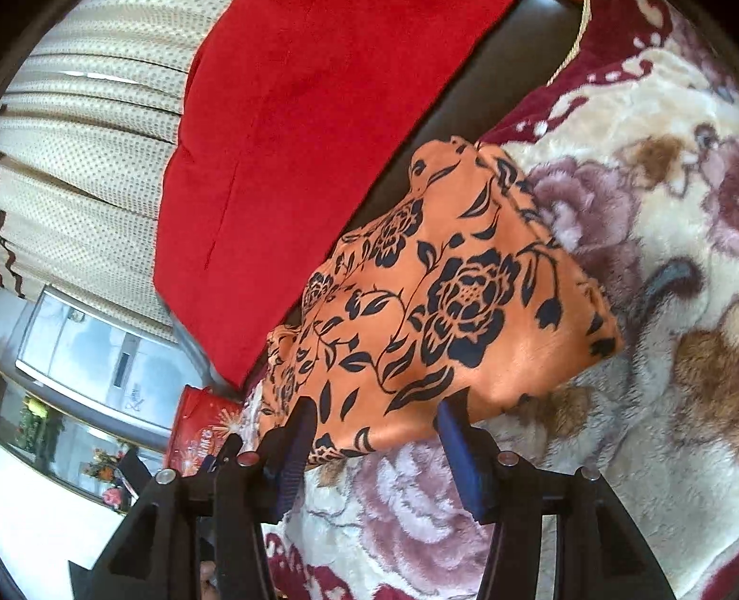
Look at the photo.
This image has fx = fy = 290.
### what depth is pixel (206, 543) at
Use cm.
About 18.0 centimeters.

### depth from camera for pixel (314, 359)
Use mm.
About 242 millimeters.

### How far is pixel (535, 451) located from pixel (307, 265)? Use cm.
About 41.3 centimeters.

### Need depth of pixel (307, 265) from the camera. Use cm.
About 45.6 centimeters.

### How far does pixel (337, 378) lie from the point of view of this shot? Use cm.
About 20.2 centimeters.

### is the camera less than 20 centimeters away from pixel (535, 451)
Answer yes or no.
Yes.

